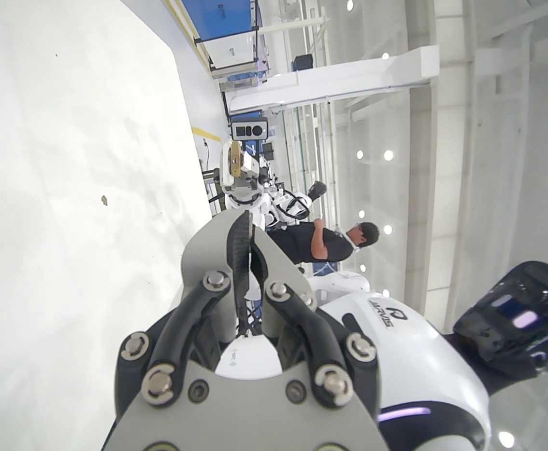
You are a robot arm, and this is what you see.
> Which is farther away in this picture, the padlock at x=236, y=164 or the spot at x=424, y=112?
The spot at x=424, y=112
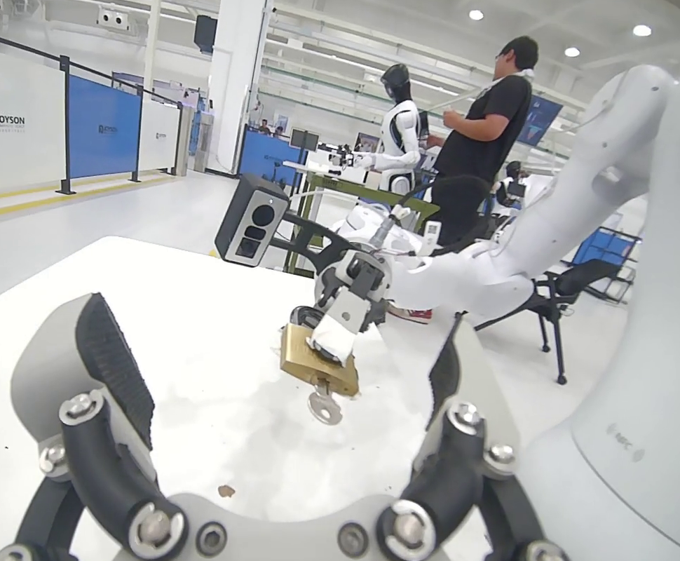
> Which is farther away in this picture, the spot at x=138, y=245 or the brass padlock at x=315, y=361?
The spot at x=138, y=245
